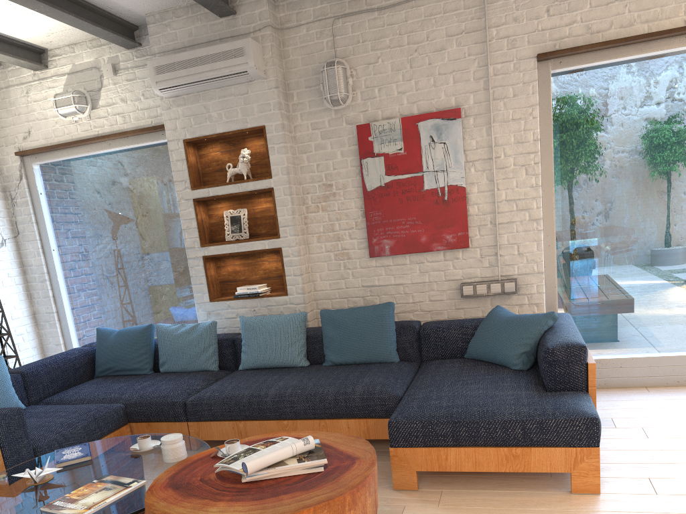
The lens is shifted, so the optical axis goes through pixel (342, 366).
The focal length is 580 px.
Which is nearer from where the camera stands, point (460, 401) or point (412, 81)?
point (460, 401)

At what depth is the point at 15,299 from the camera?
5.27 metres

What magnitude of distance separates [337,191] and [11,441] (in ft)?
9.09

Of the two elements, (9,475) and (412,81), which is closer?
(9,475)

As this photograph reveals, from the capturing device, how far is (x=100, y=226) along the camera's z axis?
5153 mm

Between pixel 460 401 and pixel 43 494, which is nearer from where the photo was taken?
pixel 43 494

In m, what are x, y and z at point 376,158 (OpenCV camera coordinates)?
(0.25, -1.51, 4.24)

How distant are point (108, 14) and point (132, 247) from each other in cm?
176

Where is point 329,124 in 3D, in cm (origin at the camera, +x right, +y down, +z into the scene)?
(-10, -178, 430)

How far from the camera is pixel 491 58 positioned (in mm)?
3908

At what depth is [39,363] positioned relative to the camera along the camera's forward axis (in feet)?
14.0

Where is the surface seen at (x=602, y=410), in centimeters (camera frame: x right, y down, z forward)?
(171, 30, 384)

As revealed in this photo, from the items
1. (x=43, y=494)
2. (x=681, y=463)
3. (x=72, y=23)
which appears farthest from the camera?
(x=72, y=23)

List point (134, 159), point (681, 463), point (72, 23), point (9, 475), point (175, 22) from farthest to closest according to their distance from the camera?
point (134, 159), point (175, 22), point (72, 23), point (681, 463), point (9, 475)

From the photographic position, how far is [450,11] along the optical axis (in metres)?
3.90

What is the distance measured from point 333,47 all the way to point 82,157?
94.0 inches

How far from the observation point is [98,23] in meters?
4.14

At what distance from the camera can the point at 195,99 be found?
435cm

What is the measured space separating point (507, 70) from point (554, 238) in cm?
116

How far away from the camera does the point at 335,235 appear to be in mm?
4499

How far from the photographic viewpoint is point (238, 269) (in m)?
4.79

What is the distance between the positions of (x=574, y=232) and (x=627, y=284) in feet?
1.71

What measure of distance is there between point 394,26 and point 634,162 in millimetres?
1875
